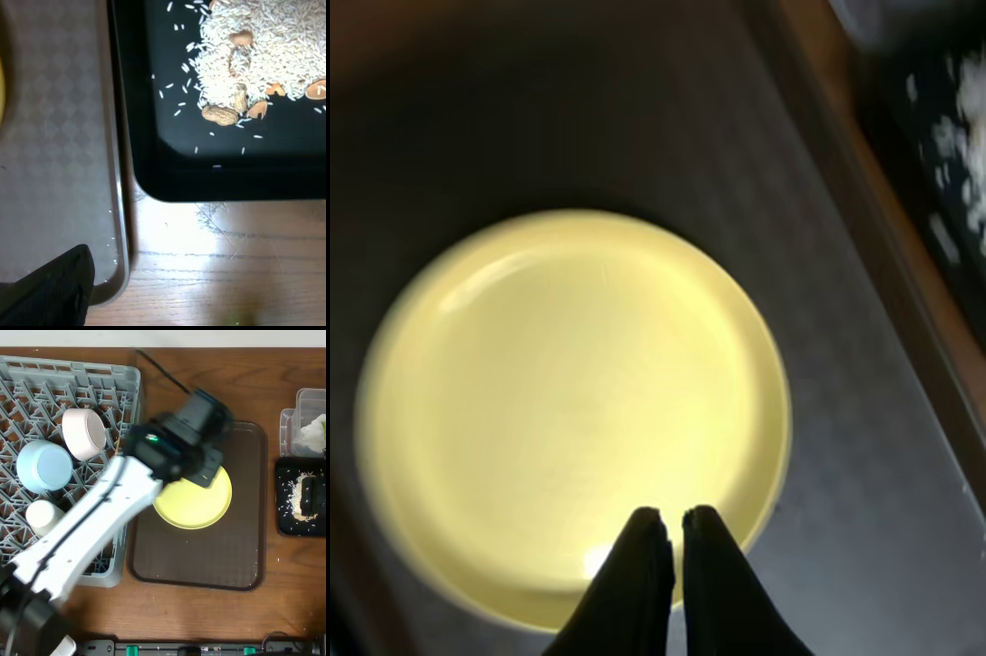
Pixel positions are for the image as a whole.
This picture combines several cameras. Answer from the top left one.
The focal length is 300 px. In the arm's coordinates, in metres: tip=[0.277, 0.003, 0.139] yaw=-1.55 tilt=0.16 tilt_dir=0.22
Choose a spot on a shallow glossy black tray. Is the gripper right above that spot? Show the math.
Shallow glossy black tray: pixel (284, 172)
Going straight down, the gripper lands at: (215, 156)
Gap right in the image ≈ 0.057 m
Gap up in the image ≈ -0.012 m
Image right, in the arm's axes = (cos(yaw), sin(yaw)) = (cos(-1.55), sin(-1.55)) = (0.021, -1.000)
Image up, in the arm's axes = (-sin(yaw), cos(yaw)) = (1.000, 0.021)
Move = gap right × image right + gap up × image up = 0.057 × (0.021, -1.000) + (-0.012) × (1.000, 0.021) = (-0.011, -0.057) m
New position = tip + move = (0.277, 0.003) + (-0.011, -0.057) = (0.266, -0.054) m
Distance to move = √((-0.011)² + (-0.057)²) = 0.058 m
Lined up (within 0.02 m)? 0.058 ≥ 0.02, so no
